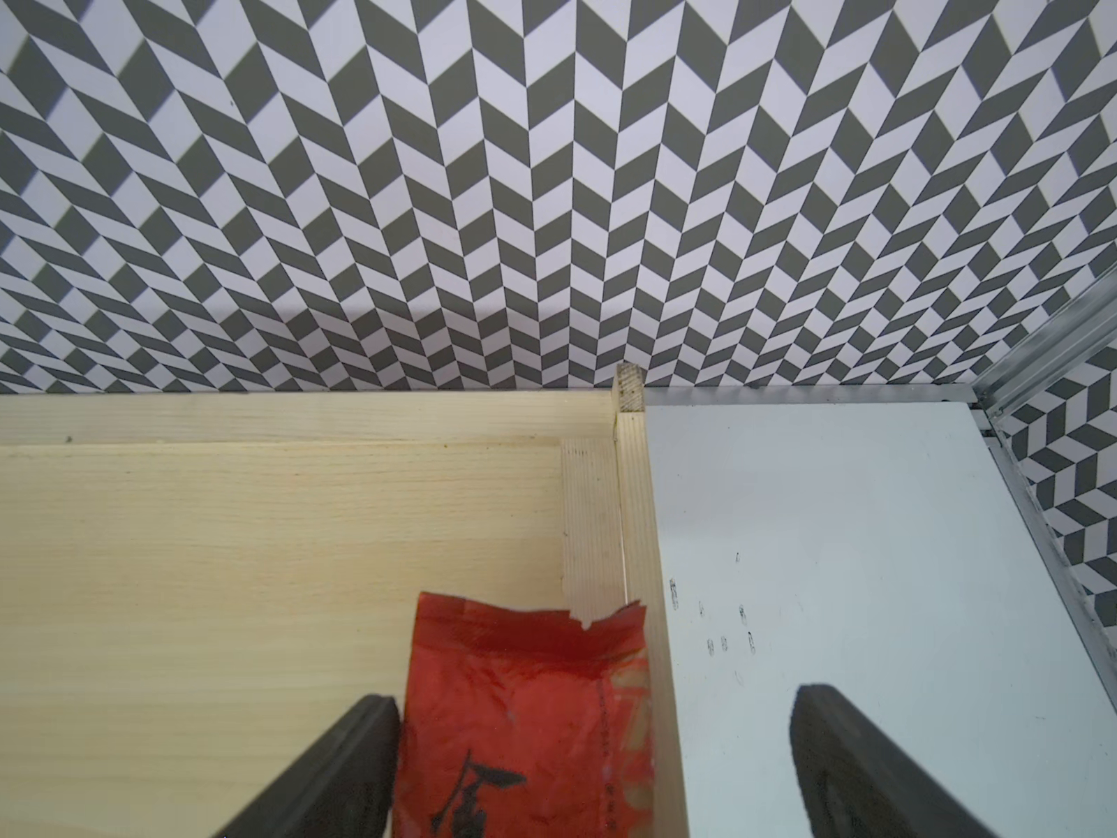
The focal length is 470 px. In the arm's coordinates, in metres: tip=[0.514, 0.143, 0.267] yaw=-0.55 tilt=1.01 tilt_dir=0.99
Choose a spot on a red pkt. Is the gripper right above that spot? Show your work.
Red pkt: at (514, 724)
Where the gripper would land: (563, 703)
Error right in the picture: about -0.010 m
Error up in the picture: about -0.004 m
Picture right, in the arm's axes = (cos(yaw), sin(yaw)) = (cos(-0.55), sin(-0.55)) = (0.853, -0.523)
Picture up, in the arm's axes = (-sin(yaw), cos(yaw)) = (0.523, 0.853)
Move = error right * picture right + error up * picture up = -0.010 * (0.853, -0.523) + (-0.004) * (0.523, 0.853) = (-0.011, 0.002) m
Goal = tip + move = (0.514, 0.143) + (-0.011, 0.002) = (0.503, 0.145) m
Length of the move = sqrt((-0.011)^2 + 0.002^2) = 0.011 m
Lined up (within 0.02 m)? 0.011 < 0.02, so yes
